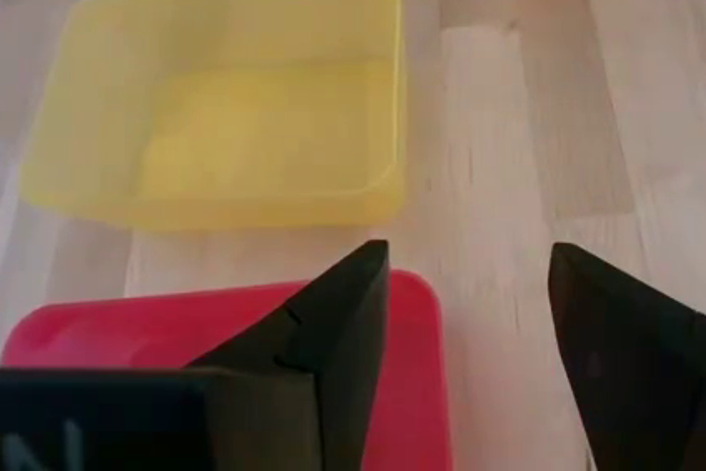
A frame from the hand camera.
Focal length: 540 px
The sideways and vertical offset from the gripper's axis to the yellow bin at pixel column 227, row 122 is 13.1 centimeters to the left and 2.6 centimeters down.
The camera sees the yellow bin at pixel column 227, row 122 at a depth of 33.1 centimeters.
